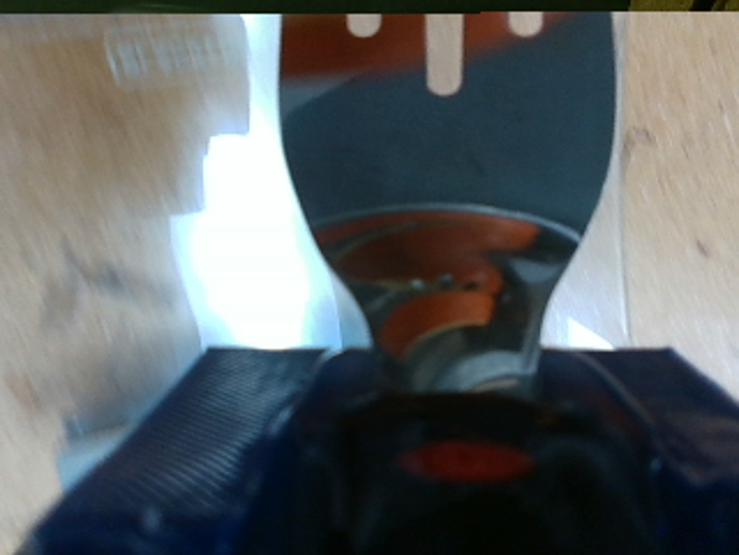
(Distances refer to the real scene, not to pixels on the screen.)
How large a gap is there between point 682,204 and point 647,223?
2.2 cm

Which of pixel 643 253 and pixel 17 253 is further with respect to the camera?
pixel 643 253

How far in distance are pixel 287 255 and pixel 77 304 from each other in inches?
3.12

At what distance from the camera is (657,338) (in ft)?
1.189

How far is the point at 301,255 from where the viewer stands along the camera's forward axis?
0.938 feet

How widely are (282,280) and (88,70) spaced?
0.103 meters

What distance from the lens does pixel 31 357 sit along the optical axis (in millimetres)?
257

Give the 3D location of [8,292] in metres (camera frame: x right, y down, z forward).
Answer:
(-0.131, 0.006, 0.250)

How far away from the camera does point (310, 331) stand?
0.961 feet

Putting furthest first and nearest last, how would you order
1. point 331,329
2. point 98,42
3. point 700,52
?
point 700,52 → point 331,329 → point 98,42

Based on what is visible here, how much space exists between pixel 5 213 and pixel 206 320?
7.9 centimetres

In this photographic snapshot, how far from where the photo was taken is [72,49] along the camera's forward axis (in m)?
0.244

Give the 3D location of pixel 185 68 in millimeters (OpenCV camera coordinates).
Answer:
(-71, -75, 258)

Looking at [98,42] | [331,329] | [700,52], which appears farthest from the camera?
[700,52]

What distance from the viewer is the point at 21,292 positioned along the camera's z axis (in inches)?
9.91

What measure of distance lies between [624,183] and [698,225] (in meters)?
0.052

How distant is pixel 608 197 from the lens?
0.335 meters

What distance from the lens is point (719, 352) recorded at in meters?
0.379

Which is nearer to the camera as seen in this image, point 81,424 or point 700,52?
point 81,424

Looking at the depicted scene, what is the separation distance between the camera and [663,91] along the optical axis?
1.103 ft

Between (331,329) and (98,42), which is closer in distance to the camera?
(98,42)

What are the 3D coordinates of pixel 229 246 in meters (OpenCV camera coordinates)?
(-0.059, -0.012, 0.275)
